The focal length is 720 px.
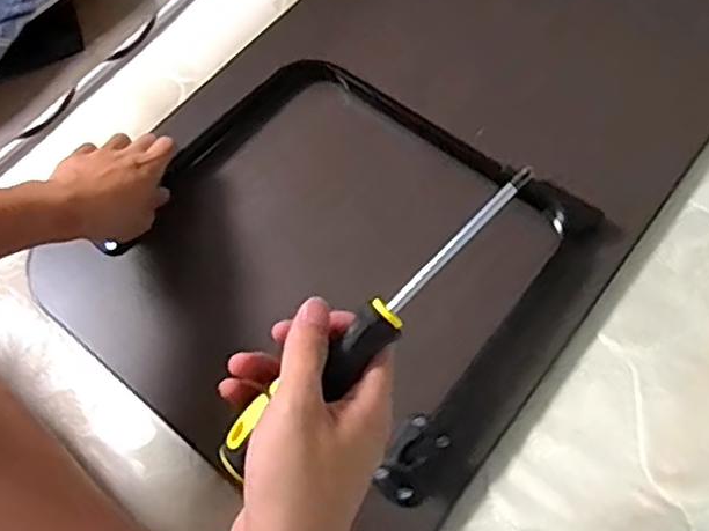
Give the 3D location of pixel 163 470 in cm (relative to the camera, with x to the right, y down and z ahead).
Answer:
(-13.6, 14.6, 52.3)

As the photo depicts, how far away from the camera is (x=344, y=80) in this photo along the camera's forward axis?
2.108 feet

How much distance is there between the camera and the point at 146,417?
541mm

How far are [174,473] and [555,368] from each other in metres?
0.287

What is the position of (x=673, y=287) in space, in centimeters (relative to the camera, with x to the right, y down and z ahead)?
(24.5, 1.6, 55.7)

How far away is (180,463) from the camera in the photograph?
525mm

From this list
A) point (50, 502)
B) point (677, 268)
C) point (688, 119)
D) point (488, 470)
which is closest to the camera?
point (50, 502)

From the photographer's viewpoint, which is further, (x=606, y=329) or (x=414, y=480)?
(x=606, y=329)

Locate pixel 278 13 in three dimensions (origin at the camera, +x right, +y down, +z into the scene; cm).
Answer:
(-7.7, -25.5, 70.7)

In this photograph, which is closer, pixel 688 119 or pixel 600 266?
pixel 600 266

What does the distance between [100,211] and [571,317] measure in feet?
1.150

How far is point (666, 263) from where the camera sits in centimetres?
56.4

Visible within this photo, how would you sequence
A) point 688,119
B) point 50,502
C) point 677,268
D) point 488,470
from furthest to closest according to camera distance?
point 688,119
point 677,268
point 488,470
point 50,502

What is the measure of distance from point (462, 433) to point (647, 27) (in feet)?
1.391

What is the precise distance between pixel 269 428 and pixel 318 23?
0.478 metres

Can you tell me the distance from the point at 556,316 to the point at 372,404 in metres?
0.259

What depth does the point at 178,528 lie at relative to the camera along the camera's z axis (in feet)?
1.663

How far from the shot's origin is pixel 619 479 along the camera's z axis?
50.4 cm

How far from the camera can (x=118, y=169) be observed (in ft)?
1.712

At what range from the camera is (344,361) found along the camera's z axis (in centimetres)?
34.7

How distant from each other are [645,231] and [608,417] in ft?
0.508

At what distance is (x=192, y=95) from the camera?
0.663 m

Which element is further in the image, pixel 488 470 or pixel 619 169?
pixel 619 169
